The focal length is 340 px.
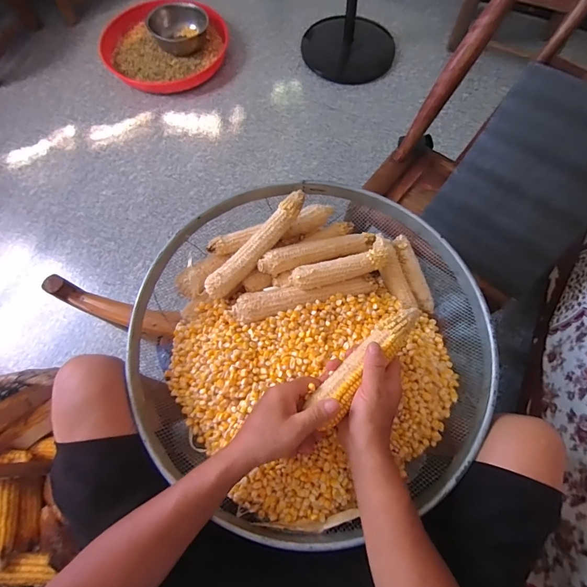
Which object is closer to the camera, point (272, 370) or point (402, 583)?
point (402, 583)

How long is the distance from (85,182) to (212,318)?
2.997 feet

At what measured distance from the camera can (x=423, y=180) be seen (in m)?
0.78

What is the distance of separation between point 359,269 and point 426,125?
0.40m

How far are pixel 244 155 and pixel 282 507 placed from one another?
1.07 m

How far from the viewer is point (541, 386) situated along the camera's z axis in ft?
2.25

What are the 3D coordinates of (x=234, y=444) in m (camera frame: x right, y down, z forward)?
(-0.066, 0.168, 0.382)

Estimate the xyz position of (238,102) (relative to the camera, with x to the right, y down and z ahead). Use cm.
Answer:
(-20.3, -70.1, 126.7)

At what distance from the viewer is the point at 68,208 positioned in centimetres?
108.7

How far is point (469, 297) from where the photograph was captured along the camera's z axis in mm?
523

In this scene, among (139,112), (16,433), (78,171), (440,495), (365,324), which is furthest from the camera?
(139,112)

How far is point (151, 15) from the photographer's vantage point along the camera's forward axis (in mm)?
1254

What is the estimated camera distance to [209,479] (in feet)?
1.20

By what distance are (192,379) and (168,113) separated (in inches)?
44.34

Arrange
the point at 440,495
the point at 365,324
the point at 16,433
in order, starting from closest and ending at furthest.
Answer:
the point at 440,495 < the point at 365,324 < the point at 16,433

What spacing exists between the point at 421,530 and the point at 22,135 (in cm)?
157.7

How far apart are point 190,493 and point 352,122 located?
1246mm

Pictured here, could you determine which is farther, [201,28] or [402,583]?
[201,28]

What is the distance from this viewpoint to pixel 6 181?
3.593 ft

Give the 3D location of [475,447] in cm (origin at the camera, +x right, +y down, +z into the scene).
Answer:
(23.3, 19.6, 44.0)

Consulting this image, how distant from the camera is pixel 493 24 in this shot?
584mm

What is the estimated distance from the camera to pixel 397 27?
1.41 m
